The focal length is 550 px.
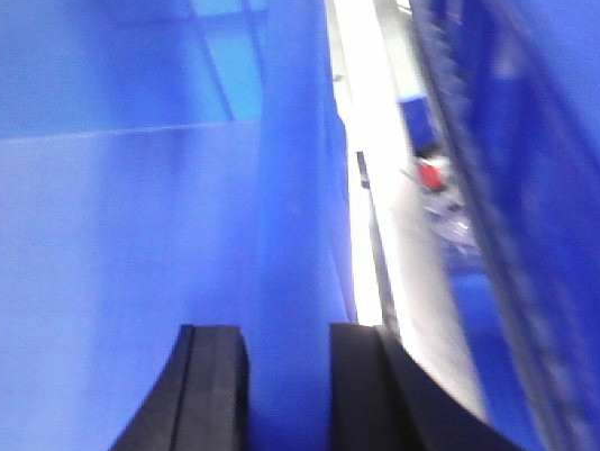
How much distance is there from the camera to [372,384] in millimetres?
93

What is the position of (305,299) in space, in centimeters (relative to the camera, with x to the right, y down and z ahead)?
(0.1, 1.5, 10.9)

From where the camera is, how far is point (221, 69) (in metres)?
0.302

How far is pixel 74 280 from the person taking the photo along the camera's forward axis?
29.7cm

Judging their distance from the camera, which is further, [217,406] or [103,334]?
[103,334]

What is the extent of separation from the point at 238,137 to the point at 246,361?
0.242 m

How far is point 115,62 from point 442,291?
24.4 cm

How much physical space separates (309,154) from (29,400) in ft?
0.750

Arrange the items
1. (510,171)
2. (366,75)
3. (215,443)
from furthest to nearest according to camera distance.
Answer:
(366,75)
(510,171)
(215,443)

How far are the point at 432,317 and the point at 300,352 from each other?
275 mm

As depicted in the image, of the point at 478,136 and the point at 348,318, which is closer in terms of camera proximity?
the point at 348,318

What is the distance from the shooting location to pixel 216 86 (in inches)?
11.94

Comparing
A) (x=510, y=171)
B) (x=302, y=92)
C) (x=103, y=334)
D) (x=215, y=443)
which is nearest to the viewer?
(x=215, y=443)

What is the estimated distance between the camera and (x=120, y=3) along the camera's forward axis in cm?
27.0

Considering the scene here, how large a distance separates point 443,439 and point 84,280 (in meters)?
0.258

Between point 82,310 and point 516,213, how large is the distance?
0.281 m

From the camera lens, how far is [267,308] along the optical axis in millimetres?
109

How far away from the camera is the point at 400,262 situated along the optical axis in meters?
0.381

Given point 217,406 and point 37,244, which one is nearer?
point 217,406

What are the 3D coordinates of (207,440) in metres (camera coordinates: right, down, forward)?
(-0.013, 0.030, 0.078)

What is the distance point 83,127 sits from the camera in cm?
30.7

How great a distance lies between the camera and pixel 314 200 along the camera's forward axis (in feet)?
0.377

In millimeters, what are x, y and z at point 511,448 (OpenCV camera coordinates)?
(27, 29, 75)
